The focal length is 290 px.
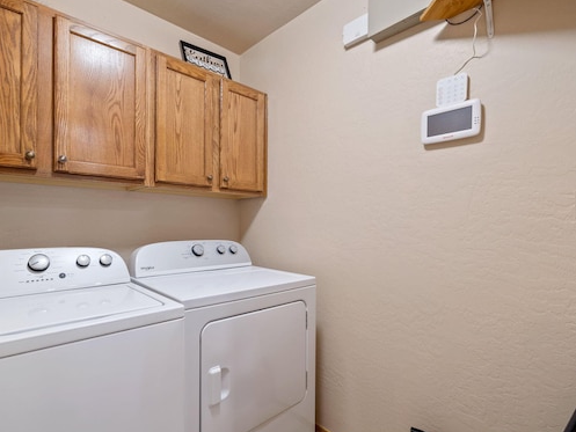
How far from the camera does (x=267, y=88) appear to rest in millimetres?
2142

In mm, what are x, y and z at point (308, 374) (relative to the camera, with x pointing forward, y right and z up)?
(1559, 103, -858)

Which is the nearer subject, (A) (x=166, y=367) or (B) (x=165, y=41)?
(A) (x=166, y=367)

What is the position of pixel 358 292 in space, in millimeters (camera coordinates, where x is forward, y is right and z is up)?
(1623, 374, -421)

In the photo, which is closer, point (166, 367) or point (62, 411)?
point (62, 411)

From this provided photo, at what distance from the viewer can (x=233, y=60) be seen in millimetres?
2348

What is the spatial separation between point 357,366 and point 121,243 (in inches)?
61.4

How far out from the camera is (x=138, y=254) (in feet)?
4.96

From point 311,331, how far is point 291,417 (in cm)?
43

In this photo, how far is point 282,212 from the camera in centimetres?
202

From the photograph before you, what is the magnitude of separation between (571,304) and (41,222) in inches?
90.5

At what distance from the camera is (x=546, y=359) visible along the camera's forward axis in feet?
3.65

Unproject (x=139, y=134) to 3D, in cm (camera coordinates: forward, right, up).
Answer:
(144, -77, 41)

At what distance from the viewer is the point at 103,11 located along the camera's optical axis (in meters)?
1.64

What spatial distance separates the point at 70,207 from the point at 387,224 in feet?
5.63

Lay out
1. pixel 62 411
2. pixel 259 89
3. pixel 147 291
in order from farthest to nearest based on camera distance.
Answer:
pixel 259 89 → pixel 147 291 → pixel 62 411

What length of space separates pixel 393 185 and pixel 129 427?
1465 mm

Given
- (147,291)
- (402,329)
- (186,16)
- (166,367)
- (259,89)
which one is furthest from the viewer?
(259,89)

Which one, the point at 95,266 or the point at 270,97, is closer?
the point at 95,266

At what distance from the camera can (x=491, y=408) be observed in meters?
1.21

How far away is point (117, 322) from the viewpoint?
0.85 meters

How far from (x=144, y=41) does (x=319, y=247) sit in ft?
5.61

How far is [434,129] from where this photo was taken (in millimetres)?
1373
